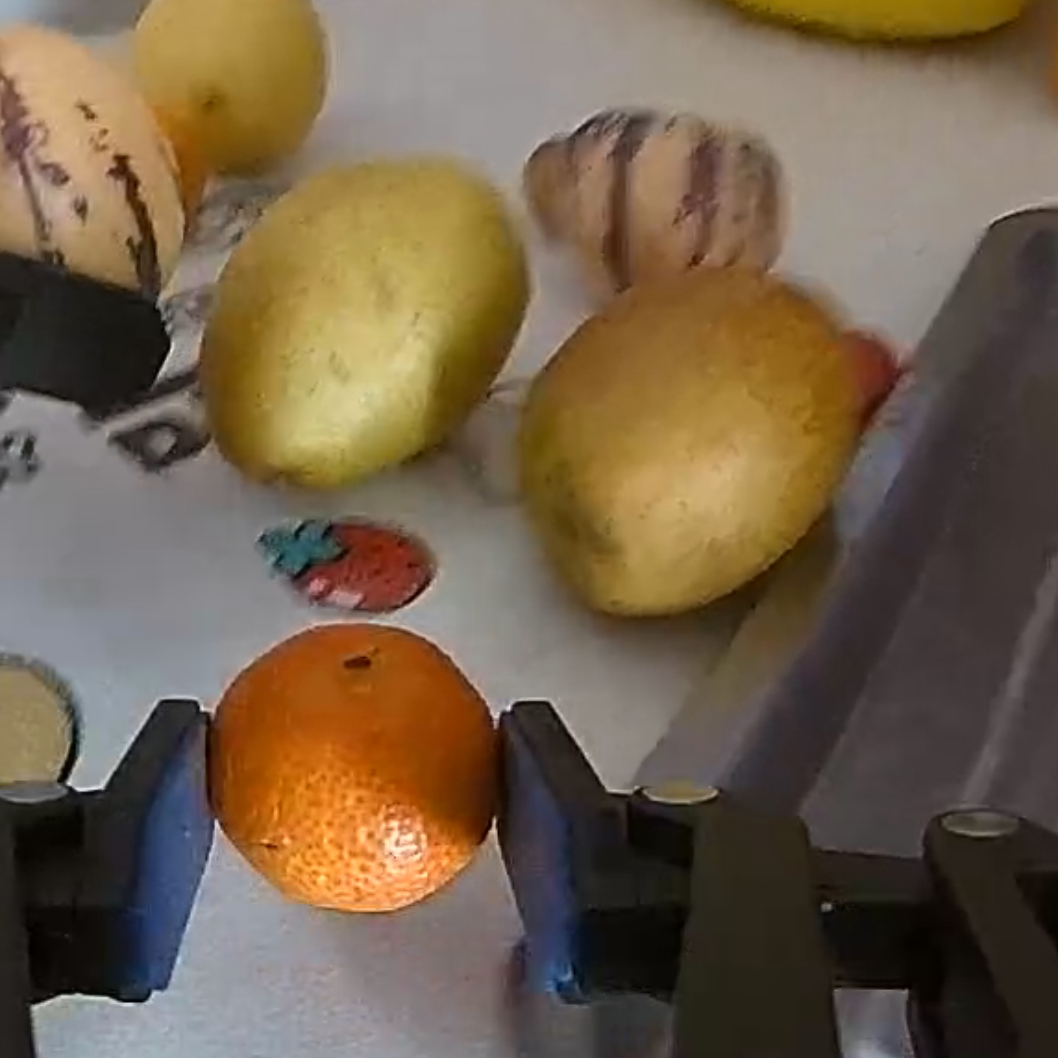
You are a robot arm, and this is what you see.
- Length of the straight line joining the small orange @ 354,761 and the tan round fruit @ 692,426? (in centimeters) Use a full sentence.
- The segment joining the small orange @ 354,761 and the tan round fruit @ 692,426 has a length of 9.8 cm.
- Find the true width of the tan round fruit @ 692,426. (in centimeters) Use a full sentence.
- The tan round fruit @ 692,426 measures 6.0 cm across.
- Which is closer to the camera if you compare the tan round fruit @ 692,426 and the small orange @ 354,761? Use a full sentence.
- Looking at the tan round fruit @ 692,426 and the small orange @ 354,761, what sits nearer the lens is the small orange.
